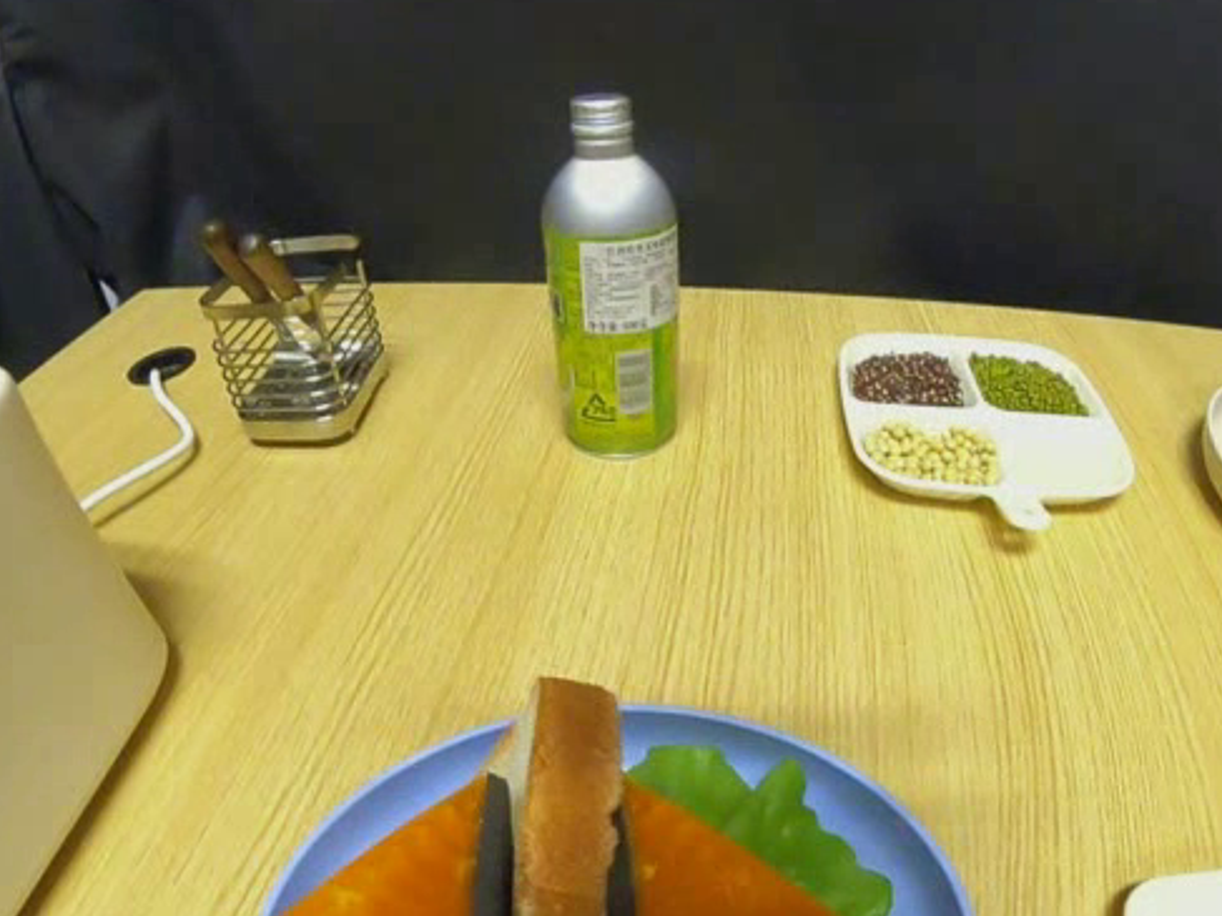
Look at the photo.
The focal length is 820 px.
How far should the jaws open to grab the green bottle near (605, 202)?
60 mm
